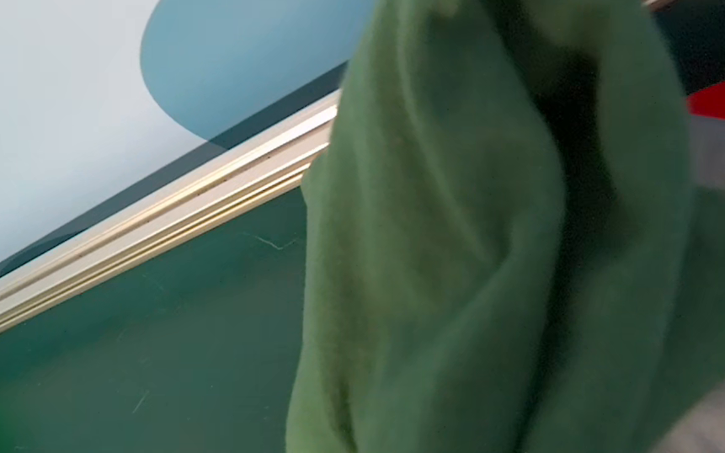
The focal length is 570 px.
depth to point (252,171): 14.6 inches
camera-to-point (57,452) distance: 22.3 inches
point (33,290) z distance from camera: 19.7 inches
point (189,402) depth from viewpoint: 19.0 inches
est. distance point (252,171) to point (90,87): 4.1 inches
